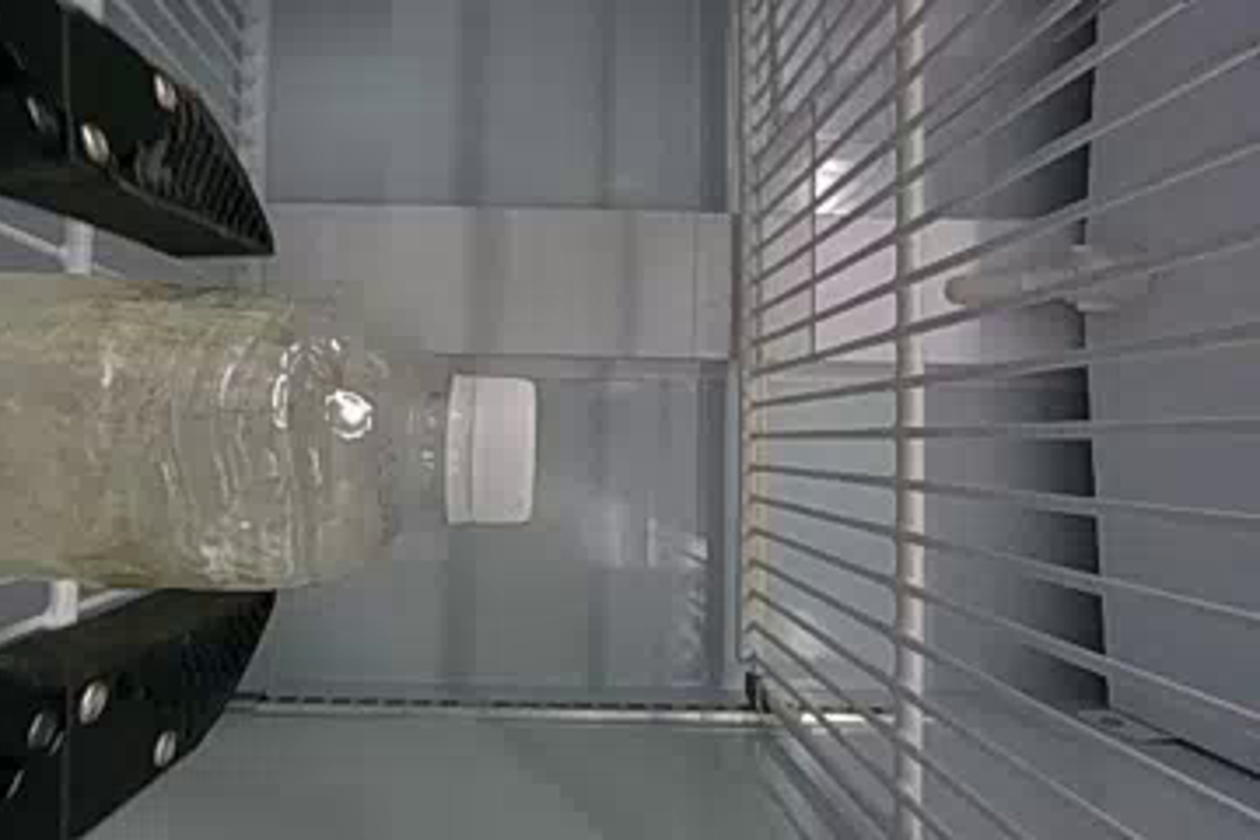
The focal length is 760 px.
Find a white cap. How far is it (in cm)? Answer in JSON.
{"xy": [495, 404], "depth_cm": 15.3}
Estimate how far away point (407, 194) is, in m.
0.438
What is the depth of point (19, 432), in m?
0.130
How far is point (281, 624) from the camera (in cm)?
42.9
